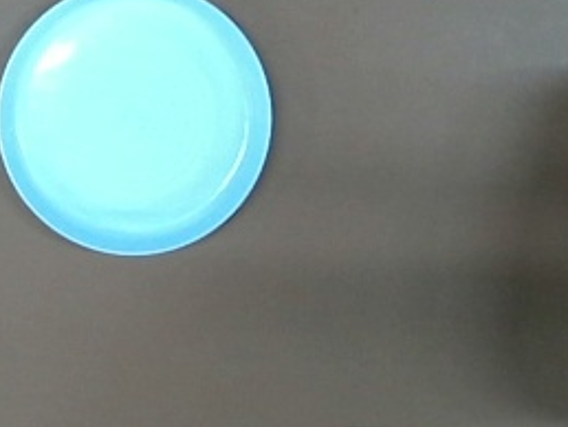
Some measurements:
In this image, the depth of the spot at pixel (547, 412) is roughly 0.665 metres.
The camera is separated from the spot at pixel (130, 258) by 0.598 metres.
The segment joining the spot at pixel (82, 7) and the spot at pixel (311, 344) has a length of 0.287 metres.
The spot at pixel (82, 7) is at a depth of 0.555 metres.
